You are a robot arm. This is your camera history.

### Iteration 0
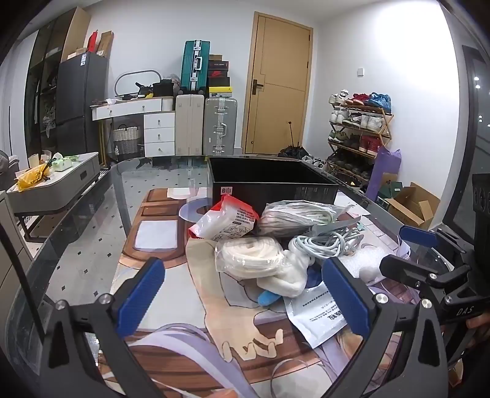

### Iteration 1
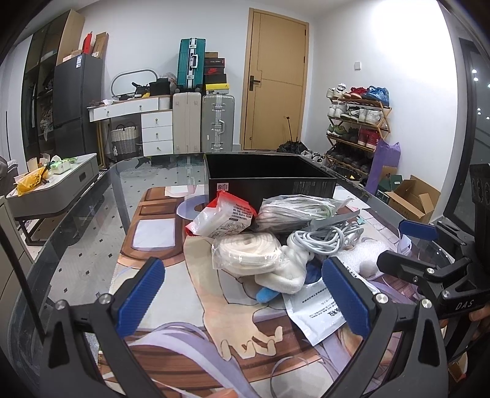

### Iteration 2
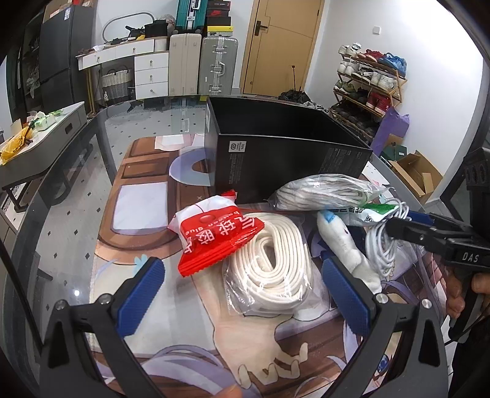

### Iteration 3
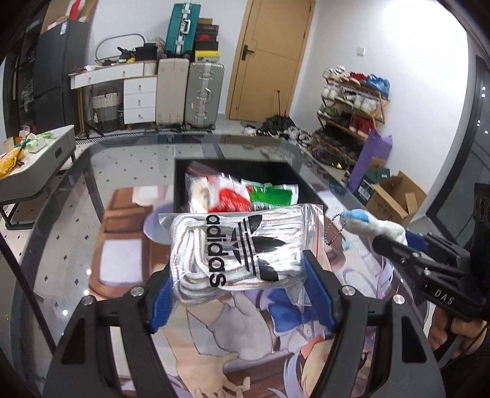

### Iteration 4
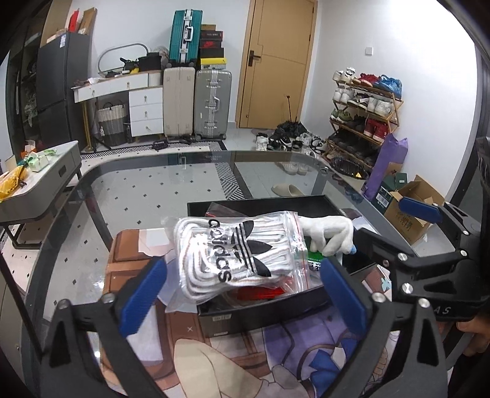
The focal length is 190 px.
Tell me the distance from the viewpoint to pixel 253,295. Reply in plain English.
Its depth is about 13.9 centimetres.
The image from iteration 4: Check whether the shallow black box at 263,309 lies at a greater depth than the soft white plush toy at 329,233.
Nope.
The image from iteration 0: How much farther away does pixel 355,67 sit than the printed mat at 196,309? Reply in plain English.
Pixel 355,67 is 129.3 centimetres farther back.
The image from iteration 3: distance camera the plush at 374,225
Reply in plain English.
Roughly 14.1 centimetres from the viewpoint.
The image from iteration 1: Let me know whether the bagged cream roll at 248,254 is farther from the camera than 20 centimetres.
Nope.
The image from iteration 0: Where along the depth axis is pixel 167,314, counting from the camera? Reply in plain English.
The camera is 13.2 centimetres from pixel 167,314.
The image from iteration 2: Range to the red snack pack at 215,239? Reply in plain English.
Its depth is about 11.0 centimetres.
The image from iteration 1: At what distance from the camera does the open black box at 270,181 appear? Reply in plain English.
Depth: 22.2 centimetres.
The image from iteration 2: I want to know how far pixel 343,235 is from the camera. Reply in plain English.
Roughly 13.9 centimetres.
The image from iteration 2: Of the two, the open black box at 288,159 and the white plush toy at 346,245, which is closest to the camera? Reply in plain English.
The white plush toy is closer to the camera.
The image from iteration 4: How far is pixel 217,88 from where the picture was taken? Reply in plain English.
The camera is 152.2 centimetres from pixel 217,88.
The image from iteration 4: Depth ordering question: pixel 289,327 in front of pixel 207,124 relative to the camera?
Yep.
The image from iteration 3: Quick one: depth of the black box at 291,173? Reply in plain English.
It's 28.2 centimetres away.
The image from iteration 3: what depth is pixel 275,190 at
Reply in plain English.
It's about 26.1 centimetres away.
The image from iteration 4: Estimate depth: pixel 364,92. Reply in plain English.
Close to 123.5 centimetres.
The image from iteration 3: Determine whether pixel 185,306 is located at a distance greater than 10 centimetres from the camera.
Yep.
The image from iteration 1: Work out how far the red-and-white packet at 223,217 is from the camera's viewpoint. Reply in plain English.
The depth is 17.7 centimetres.
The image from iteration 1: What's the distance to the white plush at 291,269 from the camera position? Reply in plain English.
Estimated at 14.7 centimetres.
